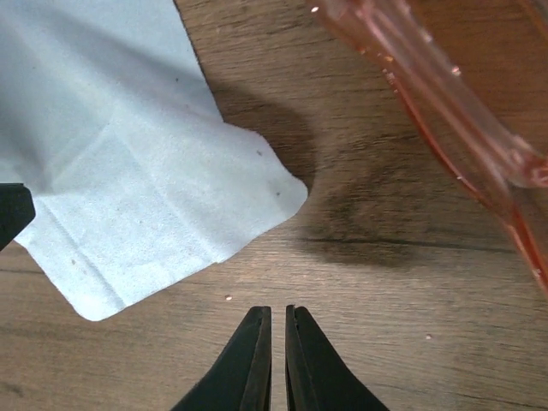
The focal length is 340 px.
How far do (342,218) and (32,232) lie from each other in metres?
0.140

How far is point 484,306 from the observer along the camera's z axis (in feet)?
0.337

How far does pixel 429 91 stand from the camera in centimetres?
8.6

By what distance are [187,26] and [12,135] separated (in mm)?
91

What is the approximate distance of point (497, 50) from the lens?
79 mm

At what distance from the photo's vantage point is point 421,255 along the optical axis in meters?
0.103

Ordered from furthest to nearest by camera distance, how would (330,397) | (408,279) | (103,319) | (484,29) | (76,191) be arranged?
(103,319)
(76,191)
(408,279)
(484,29)
(330,397)

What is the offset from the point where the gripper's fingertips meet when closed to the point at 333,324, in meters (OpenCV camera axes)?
(0.021, 0.009, 0.027)

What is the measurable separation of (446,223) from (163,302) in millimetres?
115

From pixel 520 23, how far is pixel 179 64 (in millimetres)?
90

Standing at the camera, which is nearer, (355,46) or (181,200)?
(355,46)

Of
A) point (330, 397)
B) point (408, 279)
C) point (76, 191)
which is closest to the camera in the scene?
point (330, 397)

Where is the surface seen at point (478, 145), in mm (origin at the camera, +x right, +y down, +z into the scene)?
(54, -16, 87)

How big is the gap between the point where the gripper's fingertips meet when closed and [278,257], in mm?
28

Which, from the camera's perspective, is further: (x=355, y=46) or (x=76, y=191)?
(x=76, y=191)

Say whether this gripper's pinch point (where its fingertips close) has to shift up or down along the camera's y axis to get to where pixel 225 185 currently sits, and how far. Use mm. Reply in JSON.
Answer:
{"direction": "up", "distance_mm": 41}

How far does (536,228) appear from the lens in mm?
90

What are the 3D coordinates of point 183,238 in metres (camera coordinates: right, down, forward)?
(-0.034, 0.013, 0.127)

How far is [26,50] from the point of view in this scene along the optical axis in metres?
0.117

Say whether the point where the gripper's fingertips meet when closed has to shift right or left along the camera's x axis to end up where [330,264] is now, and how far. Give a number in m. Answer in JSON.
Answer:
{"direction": "right", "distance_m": 0.018}

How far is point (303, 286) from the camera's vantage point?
0.119 m

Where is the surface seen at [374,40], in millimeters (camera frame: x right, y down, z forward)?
(26, -42, 85)

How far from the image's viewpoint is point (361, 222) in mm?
104

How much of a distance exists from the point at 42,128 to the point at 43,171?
1.9cm

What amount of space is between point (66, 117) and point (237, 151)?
0.069 metres

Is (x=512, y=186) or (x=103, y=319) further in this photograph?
(x=103, y=319)

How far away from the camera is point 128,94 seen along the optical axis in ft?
0.367
